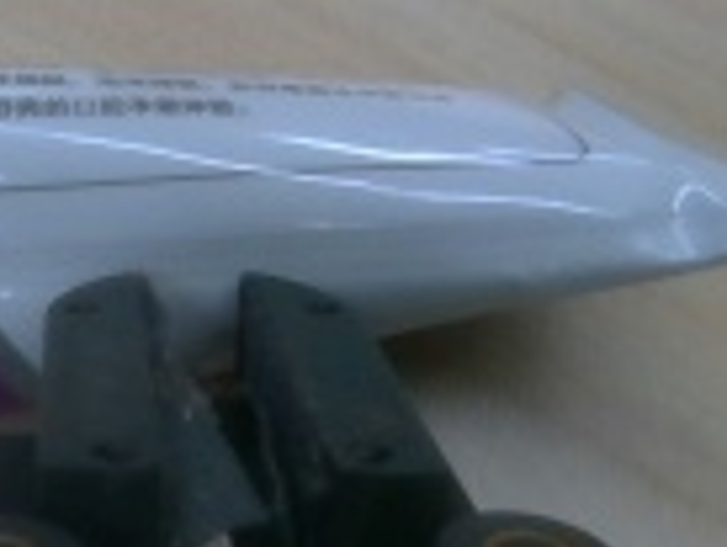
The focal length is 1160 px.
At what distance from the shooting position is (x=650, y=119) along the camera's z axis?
6.38 inches

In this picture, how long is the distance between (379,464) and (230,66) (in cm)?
8.4

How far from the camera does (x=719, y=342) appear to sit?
0.502 ft

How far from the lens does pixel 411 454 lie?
0.077 m

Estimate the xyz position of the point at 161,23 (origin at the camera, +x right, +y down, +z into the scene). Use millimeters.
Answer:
(-26, -32, 148)

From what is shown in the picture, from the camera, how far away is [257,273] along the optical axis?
10.0 cm

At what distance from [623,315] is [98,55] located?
0.072 m

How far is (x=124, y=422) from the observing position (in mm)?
75

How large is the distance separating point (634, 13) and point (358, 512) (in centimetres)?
11.2

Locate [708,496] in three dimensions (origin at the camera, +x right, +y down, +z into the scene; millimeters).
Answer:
(38, 26, 145)

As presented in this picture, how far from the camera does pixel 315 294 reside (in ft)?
0.316

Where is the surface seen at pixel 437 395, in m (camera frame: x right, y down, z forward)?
(0.008, 0.014, 0.140)

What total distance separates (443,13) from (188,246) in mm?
72

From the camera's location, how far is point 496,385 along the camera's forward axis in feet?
0.468

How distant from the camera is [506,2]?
16.4 cm

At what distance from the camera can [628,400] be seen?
14.7 centimetres
